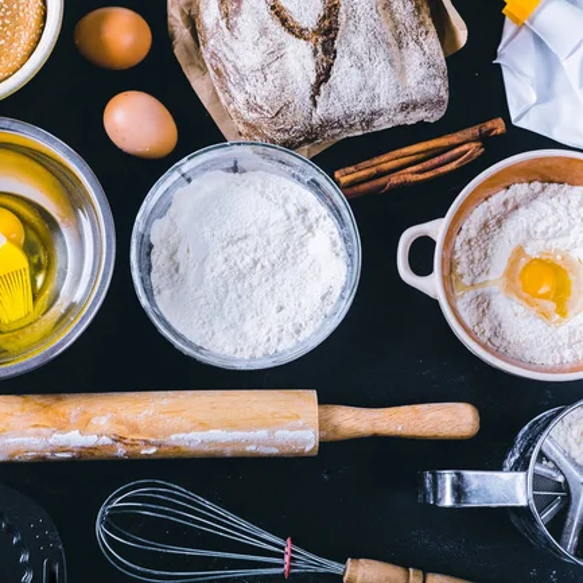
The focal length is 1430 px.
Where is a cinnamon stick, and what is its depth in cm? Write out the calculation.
Location: (430, 146)
Edge pixels: (334, 175), (504, 124)
Apparent size = sqrt((504 - 334)^2 + (175 - 124)^2) = 177 px
True size: about 13.9 cm
Depth = focal length * true size / apparent size = 1430 * 13.9 / 177 = 112.3 cm
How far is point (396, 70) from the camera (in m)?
1.09
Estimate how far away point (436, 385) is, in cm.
113.2
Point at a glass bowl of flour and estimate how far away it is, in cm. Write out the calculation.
Location: (244, 255)
Edge pixels: (133, 228), (357, 284)
Apparent size = sqrt((357 - 133)^2 + (284 - 228)^2) = 231 px
True size: about 17.4 cm
Depth = focal length * true size / apparent size = 1430 * 17.4 / 231 = 107.7 cm
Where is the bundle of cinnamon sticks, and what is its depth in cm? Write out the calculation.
Location: (418, 160)
Edge pixels: (341, 187), (505, 131)
Apparent size = sqrt((505 - 341)^2 + (187 - 131)^2) = 173 px
True size: about 13.6 cm
Depth = focal length * true size / apparent size = 1430 * 13.6 / 173 = 112.4 cm
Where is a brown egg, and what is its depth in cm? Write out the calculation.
Location: (113, 38)
Edge pixels: (76, 32), (150, 42)
Apparent size = sqrt((150 - 76)^2 + (42 - 32)^2) = 75 px
True size: about 5.7 cm
Depth = focal length * true size / apparent size = 1430 * 5.7 / 75 = 108.7 cm
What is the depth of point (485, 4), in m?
1.14
